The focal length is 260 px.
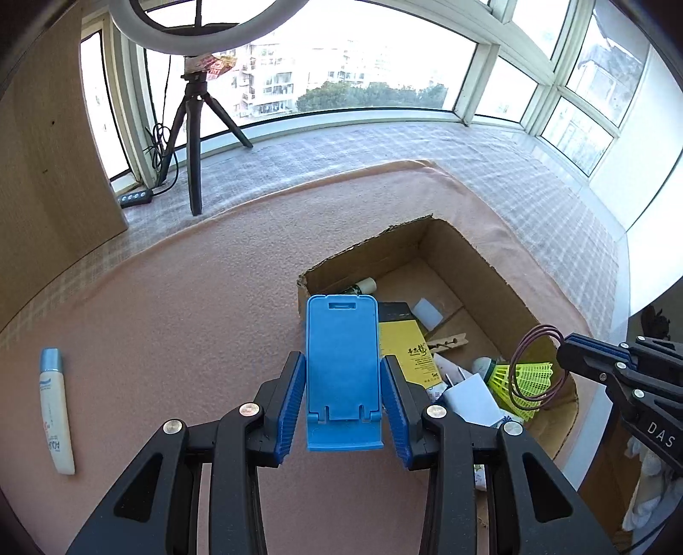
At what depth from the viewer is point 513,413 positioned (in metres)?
0.189

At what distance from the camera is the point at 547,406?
20.6 cm

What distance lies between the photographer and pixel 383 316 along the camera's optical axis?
0.791 feet

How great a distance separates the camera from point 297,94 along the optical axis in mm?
422

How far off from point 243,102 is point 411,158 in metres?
0.345

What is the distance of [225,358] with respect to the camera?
0.701ft

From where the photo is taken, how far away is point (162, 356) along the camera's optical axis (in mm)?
202

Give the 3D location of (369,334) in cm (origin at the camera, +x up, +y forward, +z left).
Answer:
(-2.1, 12.4, -1.2)

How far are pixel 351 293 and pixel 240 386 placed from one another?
0.131 meters

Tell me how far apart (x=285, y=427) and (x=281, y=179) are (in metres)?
0.365

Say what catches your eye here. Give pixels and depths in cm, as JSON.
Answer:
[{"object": "blue phone stand", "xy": [342, 363], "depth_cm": 11.8}]

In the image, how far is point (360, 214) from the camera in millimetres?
335

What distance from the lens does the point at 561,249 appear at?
1.311 feet

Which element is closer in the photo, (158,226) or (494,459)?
(494,459)

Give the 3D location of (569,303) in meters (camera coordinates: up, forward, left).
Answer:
(-0.020, 0.316, -0.374)

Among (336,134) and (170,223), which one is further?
(336,134)

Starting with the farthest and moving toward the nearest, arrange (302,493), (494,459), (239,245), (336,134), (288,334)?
(336,134), (239,245), (288,334), (302,493), (494,459)

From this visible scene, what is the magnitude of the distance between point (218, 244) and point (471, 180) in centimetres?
47.1
